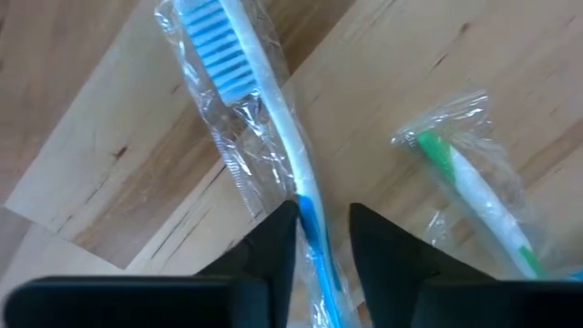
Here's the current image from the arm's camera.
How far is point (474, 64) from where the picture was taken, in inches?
About 3.5 in from the camera.
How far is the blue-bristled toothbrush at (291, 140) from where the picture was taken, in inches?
About 3.4 in from the camera.
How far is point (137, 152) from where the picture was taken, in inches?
About 3.5 in from the camera.
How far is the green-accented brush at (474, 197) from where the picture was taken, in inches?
About 4.2 in from the camera.
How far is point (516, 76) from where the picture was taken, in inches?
About 3.6 in from the camera.
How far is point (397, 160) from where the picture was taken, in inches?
About 3.9 in from the camera.
